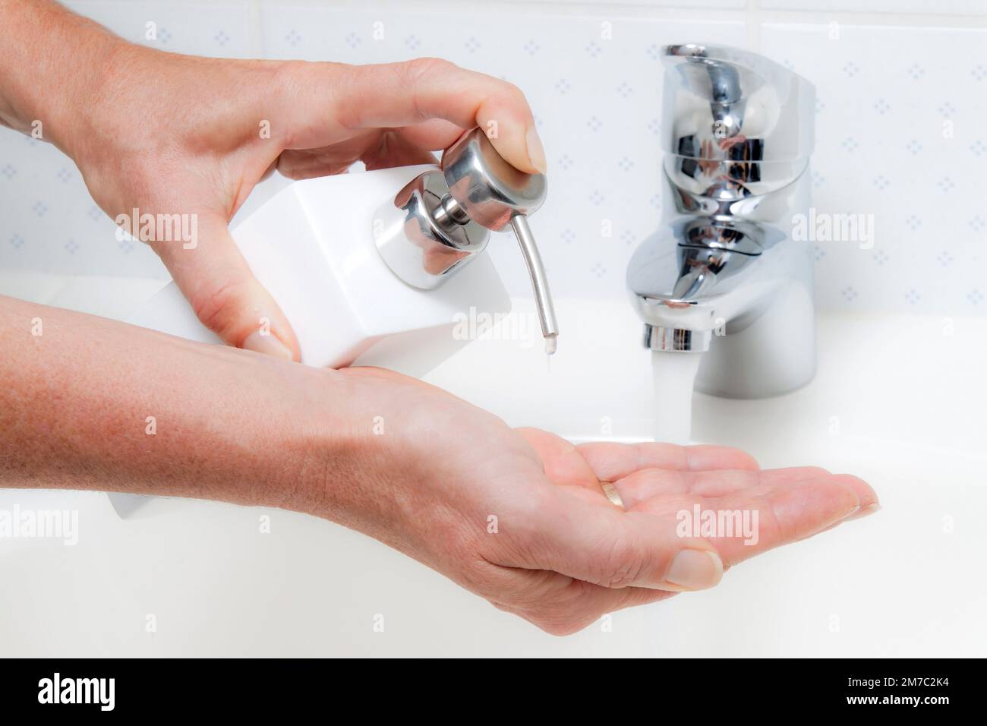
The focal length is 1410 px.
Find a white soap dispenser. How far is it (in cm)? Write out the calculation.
Location: (385, 259)
Edges: (130, 321), (539, 206)
Size in pixels = √((539 - 130)² + (321 - 206)²) = 425 px
Actual size ≈ 14.0 cm
Depth = focal length · actual size / size in pixels = 1410 · 14.0 / 425 = 46.4 cm
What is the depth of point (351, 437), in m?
0.446
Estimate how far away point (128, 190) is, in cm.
50.9
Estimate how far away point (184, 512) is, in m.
0.572
